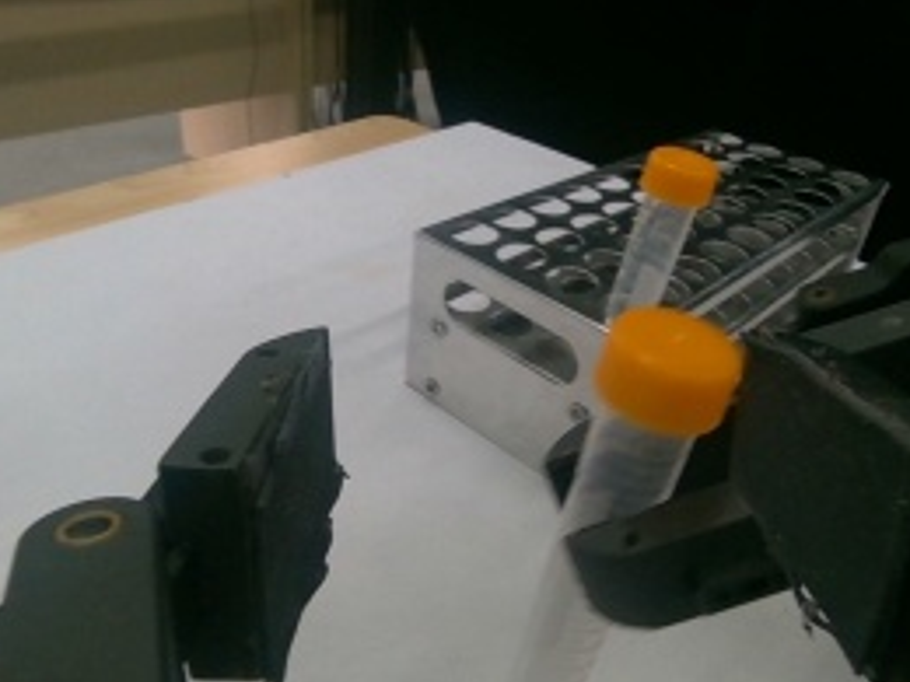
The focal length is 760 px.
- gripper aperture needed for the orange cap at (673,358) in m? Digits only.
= 0.019
